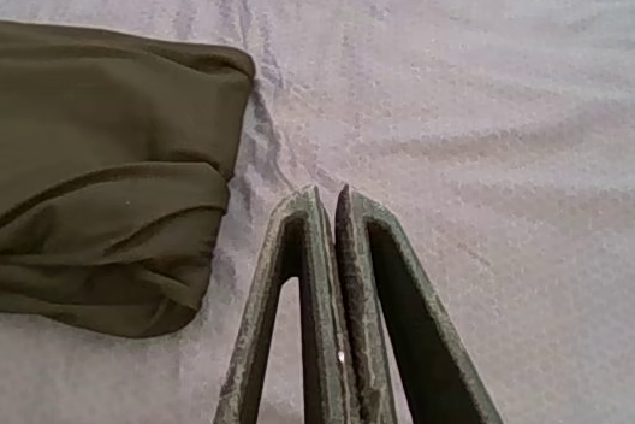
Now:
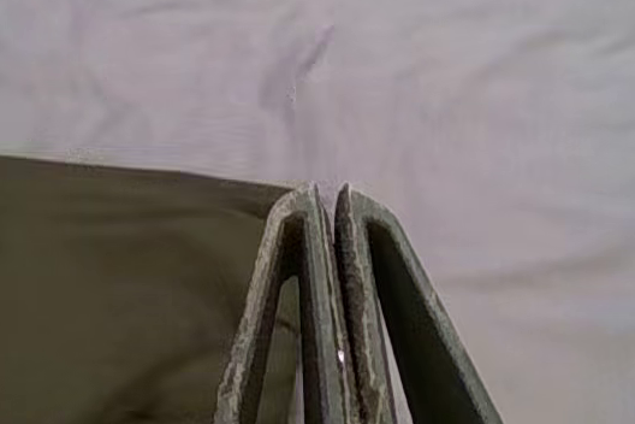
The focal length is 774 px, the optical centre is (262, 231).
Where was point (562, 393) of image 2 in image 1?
[521, 253]
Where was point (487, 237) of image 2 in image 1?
[435, 110]
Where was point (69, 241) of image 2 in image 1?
out of view
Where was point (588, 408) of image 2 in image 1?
[551, 268]
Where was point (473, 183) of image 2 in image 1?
[419, 65]
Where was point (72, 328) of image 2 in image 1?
out of view
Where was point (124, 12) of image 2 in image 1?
out of view
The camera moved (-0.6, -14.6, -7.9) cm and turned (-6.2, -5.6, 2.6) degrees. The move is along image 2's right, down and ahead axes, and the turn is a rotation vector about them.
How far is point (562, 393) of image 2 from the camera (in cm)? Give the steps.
In image 1: (521, 253)
Lens distortion: small
Corrected for the turn = (521, 253) rotated by (6.2, 5.6, -2.6) degrees = (608, 154)
Disparity in y = 154 - 393 = -239 px
Pixels from centre = 154 - 231 = -77 px
Depth = (focal length * move down - pixels from centre * move ahead) / disparity = (774 * (-14.6) - (-77) * (-7.9)) / (-239) = (-11300.4 - 608.3) / (-239) = -11908.7 / (-239) = 49.8 cm
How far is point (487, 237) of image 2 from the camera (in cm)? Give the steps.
In image 1: (435, 110)
Lens distortion: small
Corrected for the turn = (435, 110) rotated by (6.2, 5.6, -2.6) degrees = (514, 8)
Disparity in y = 8 - 237 = -229 px
Pixels from centre = 8 - 231 = -223 px
Depth = (focal length * move down - pixels from centre * move ahead) / disparity = (774 * (-14.6) - (-223) * (-7.9)) / (-229) = (-11300.4 - 1761.7) / (-229) = -13062.1 / (-229) = 57.0 cm
